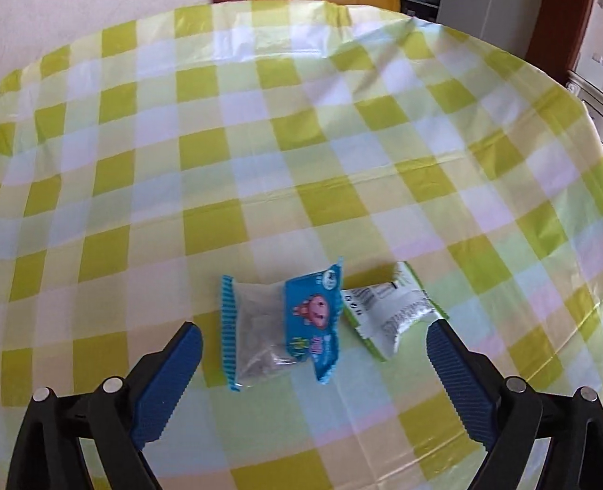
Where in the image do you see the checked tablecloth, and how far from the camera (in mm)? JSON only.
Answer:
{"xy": [266, 143], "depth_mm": 316}

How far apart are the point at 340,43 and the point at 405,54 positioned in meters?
0.104

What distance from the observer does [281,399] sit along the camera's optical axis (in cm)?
16.7

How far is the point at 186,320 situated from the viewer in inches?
7.75

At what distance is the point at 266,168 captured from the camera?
0.298 metres

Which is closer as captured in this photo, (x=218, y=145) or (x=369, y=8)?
(x=218, y=145)

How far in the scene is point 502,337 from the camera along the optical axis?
19.2cm

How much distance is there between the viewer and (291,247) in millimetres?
242

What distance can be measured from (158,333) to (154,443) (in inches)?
3.21

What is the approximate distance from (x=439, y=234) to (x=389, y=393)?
15.8 centimetres

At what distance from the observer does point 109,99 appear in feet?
0.960

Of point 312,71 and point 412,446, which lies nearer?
point 412,446

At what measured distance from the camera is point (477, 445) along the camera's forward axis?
14.0cm

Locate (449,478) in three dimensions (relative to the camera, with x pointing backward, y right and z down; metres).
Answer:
(-0.128, 0.097, 0.158)

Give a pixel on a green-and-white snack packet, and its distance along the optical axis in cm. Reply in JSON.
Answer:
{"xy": [386, 309], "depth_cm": 18.1}

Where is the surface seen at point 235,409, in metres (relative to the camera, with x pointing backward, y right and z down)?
(-0.161, -0.043, 0.105)

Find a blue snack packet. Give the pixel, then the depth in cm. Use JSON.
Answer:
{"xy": [281, 325], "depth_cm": 15.5}

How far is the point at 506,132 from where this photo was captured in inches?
10.97

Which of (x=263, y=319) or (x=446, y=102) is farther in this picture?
(x=446, y=102)

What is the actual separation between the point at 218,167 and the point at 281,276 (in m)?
0.147
